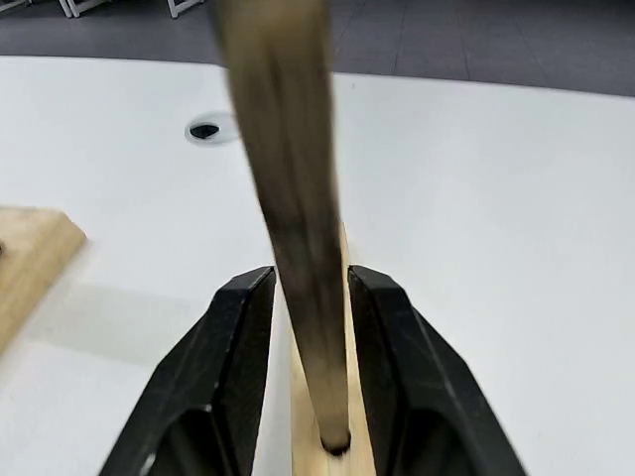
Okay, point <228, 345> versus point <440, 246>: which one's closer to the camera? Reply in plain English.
Point <228, 345> sits closer.

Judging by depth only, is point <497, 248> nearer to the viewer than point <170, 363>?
No

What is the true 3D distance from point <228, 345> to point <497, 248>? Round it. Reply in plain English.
Roughly 0.19 m in a straight line.

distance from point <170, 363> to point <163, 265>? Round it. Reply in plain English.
About 0.15 m apart.

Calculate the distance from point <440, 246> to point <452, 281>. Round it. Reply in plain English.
It's about 0.03 m.

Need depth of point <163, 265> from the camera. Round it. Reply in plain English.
Approximately 0.20 m.

